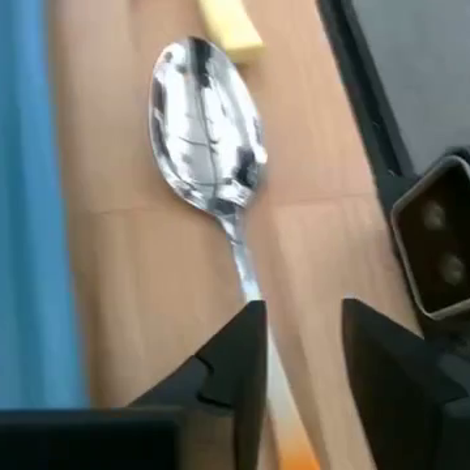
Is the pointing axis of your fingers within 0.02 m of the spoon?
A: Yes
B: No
B
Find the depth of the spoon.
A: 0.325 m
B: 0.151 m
B
